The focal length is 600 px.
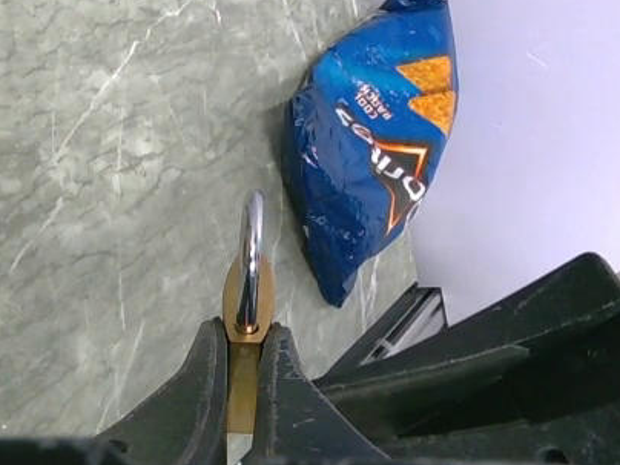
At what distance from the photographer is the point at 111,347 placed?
303 millimetres

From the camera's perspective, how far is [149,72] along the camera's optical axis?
0.344 meters

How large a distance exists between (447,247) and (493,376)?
50.6 cm

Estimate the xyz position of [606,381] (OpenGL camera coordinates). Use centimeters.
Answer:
(9.2, -4.6, -18.7)

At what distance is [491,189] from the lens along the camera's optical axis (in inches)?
25.72

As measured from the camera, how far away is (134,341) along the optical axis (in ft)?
1.038

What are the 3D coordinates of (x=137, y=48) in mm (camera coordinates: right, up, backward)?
(-97, 103, -337)

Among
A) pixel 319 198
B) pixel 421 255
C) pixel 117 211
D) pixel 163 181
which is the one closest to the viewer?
pixel 117 211

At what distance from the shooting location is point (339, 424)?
85 mm

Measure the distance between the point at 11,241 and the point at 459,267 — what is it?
1.746 ft

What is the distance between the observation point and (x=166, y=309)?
34.0cm

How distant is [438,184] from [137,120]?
0.422 m

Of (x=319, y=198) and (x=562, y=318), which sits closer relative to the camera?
(x=562, y=318)

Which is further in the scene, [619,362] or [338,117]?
[338,117]

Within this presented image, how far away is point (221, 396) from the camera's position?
0.096 m

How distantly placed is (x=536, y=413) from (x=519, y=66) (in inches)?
19.09

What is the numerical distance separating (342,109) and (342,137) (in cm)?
6.2

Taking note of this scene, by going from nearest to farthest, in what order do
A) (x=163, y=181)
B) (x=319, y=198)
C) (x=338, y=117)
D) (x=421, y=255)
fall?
(x=163, y=181), (x=319, y=198), (x=338, y=117), (x=421, y=255)

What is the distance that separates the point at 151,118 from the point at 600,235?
47.4cm

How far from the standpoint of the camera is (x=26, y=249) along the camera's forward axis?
267 millimetres

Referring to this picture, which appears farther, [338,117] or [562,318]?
[338,117]

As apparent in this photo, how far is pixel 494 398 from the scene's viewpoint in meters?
0.205

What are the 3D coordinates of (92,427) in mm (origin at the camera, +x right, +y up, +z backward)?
(-108, -97, -289)
